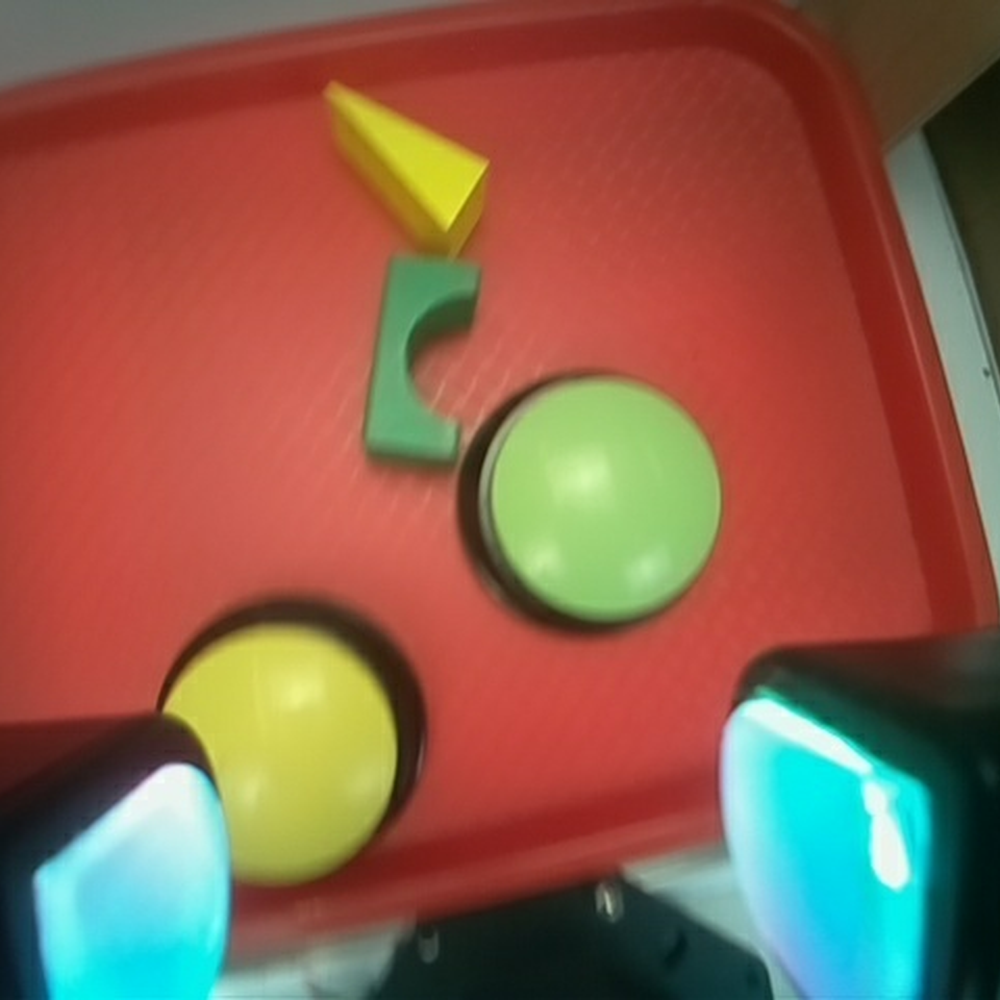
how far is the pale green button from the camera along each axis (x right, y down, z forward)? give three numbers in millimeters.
(36, -11, 207)
